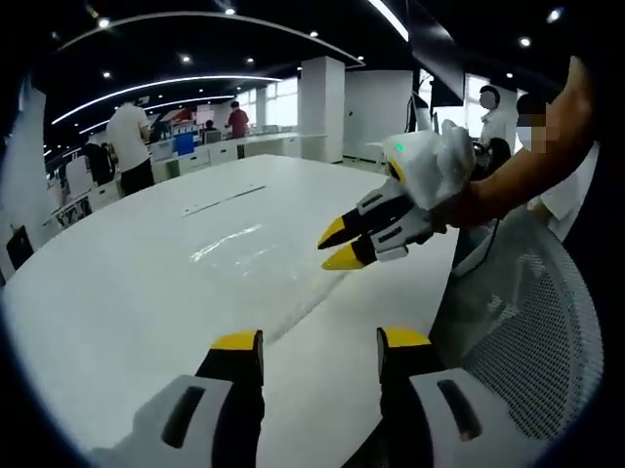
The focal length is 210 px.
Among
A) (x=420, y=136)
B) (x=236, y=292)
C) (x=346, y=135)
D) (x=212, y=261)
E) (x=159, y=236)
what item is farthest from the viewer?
(x=346, y=135)

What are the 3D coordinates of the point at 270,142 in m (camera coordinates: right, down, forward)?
(-0.793, -1.529, 3.105)

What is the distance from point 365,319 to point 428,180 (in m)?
0.172

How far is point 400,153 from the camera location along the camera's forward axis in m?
0.150

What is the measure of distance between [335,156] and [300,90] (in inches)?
71.10

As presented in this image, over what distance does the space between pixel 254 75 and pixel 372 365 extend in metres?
6.310

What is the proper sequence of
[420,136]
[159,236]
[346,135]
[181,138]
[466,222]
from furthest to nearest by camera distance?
1. [346,135]
2. [181,138]
3. [159,236]
4. [466,222]
5. [420,136]

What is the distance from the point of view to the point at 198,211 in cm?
51.4

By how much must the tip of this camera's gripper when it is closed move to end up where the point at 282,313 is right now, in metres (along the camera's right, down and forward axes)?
(-0.041, 0.046, 0.117)

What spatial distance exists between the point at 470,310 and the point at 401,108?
4606 mm

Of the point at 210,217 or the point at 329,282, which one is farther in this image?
the point at 210,217

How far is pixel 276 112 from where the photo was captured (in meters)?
5.014

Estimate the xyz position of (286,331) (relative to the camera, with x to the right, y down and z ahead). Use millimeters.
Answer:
(-36, 110, 217)

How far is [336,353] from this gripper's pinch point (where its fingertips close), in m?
0.104

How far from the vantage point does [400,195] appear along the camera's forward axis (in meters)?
0.216

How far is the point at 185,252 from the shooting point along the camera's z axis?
0.347 m

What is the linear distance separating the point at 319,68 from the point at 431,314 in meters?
4.798

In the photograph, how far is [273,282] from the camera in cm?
28.9

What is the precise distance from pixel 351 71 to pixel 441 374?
217.89 inches

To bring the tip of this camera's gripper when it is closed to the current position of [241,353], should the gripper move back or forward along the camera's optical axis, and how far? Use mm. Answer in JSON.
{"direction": "back", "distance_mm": 47}

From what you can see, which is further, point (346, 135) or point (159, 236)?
point (346, 135)

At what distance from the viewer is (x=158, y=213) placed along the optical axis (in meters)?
0.523

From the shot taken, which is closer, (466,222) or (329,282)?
(466,222)

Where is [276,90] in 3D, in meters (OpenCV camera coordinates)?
(-1.172, -4.123, 4.727)

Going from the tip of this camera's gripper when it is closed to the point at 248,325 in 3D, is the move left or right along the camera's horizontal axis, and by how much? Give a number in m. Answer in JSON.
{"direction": "left", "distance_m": 0.081}

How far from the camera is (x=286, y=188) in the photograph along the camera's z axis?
654 millimetres

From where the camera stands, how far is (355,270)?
0.312m
